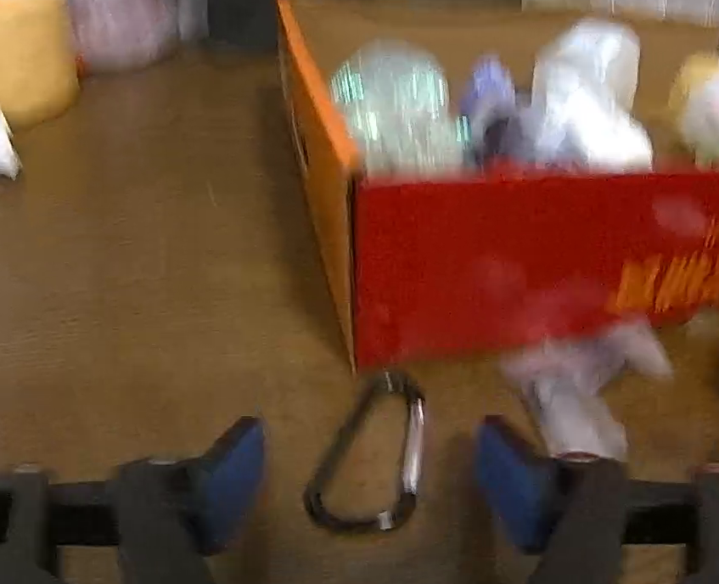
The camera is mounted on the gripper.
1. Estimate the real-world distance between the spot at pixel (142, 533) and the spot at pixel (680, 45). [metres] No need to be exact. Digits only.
0.45
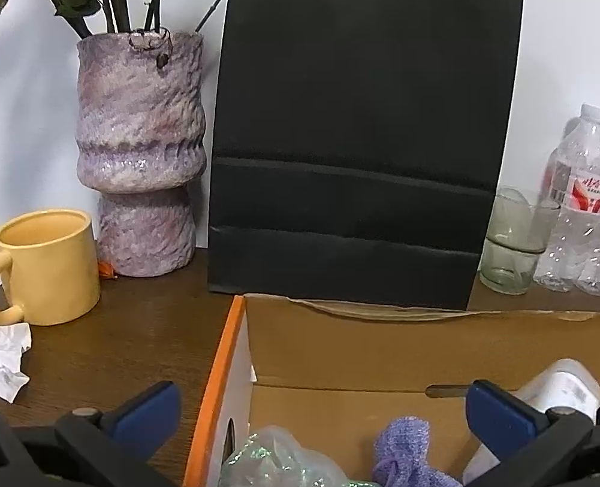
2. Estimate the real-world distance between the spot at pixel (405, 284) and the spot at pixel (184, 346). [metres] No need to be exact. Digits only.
0.21
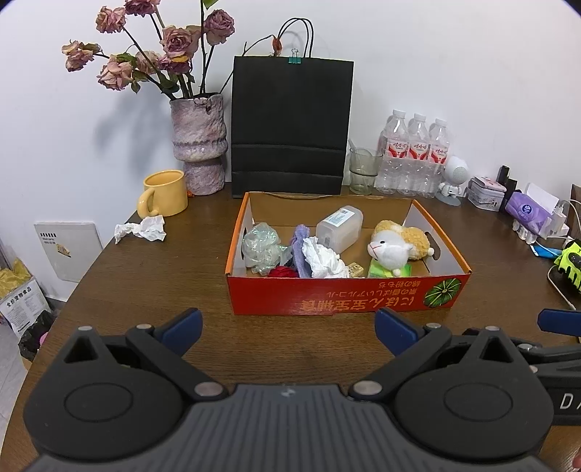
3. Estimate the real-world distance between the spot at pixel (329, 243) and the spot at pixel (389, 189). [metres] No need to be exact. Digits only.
0.36
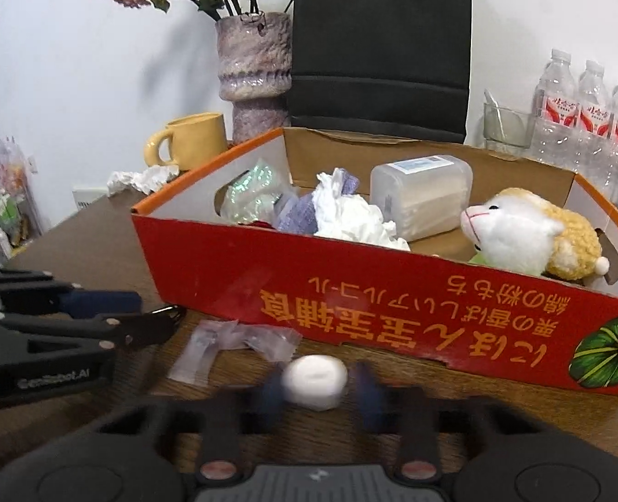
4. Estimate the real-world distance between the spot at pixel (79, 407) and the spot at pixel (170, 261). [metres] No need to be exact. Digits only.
0.11
